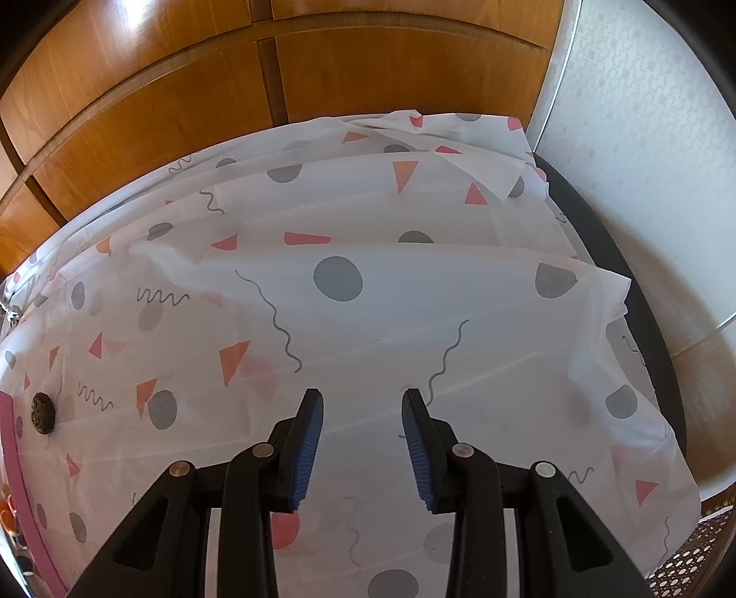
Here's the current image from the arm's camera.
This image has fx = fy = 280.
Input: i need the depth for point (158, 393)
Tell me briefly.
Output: 6.5 inches, roughly.
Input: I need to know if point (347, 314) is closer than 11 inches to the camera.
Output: yes
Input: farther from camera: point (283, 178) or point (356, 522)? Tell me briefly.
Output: Farther: point (283, 178)
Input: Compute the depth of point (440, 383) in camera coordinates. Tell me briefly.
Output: About 6.6 inches.
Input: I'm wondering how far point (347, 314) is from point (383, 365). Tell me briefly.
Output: It's about 1.6 inches.
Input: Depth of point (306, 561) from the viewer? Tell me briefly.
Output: The depth is 4.8 inches.
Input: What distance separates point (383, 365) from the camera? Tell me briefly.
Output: Estimated at 6.9 inches.
